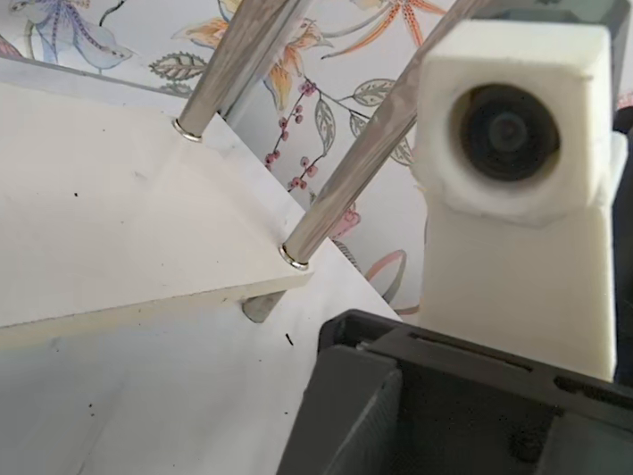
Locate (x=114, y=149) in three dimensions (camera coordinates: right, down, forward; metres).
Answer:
(-0.152, -0.062, 0.469)

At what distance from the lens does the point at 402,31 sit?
32.12 inches

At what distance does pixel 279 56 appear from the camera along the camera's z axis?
911 mm

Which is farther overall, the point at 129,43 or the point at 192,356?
the point at 129,43

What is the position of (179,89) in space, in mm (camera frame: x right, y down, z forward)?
(-195, -199, 892)

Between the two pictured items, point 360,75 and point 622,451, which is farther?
point 360,75

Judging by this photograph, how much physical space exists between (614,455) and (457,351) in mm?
43

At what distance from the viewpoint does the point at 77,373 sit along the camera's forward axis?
37.8 centimetres

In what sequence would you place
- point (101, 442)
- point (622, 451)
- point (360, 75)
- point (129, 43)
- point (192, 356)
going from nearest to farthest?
point (622, 451) < point (101, 442) < point (192, 356) < point (129, 43) < point (360, 75)

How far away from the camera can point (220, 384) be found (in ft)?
1.482

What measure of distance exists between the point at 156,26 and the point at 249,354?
469mm

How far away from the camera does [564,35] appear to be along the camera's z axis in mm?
108

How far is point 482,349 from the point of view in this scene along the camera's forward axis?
0.147m

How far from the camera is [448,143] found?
4.90 inches

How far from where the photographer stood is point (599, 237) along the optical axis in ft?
0.409

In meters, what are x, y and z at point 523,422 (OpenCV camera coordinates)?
(0.046, 0.039, 0.130)

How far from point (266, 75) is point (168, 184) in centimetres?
48.4

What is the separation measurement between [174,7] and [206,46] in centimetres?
9.1

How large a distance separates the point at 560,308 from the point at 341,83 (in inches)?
29.89

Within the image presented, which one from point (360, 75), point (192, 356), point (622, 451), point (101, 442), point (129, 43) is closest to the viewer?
point (622, 451)

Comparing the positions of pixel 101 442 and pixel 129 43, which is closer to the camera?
pixel 101 442

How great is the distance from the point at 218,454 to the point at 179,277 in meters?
0.113

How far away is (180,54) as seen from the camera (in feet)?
2.783
